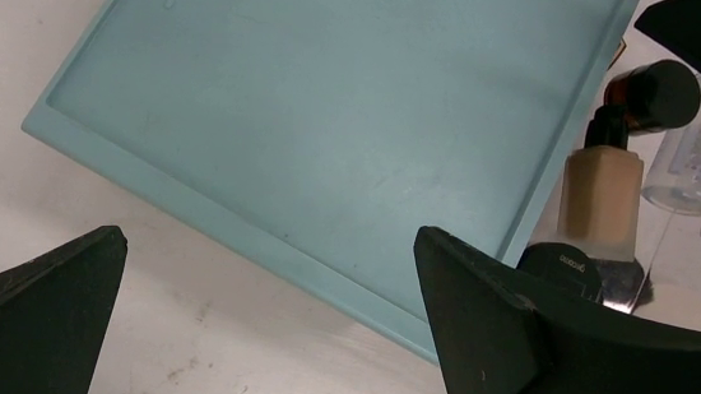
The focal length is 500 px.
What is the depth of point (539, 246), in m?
0.297
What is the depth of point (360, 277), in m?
0.231
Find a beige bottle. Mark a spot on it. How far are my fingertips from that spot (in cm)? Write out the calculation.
Where the fingertips would meet: pixel (276, 237), depth ~ 14.9 cm
Beige bottle: pixel (603, 172), depth ~ 30.5 cm
Forward = object depth - fingertip depth = 30.5 - 14.9 = 15.6 cm
Right of the fingertips ~ 19.5 cm
Down from the fingertips ~ -2.3 cm
Distance = sqrt(forward**2 + right**2 + down**2) = sqrt(15.6**2 + 19.5**2 + (-2.3)**2) = 25.1 cm
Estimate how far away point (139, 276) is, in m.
0.370
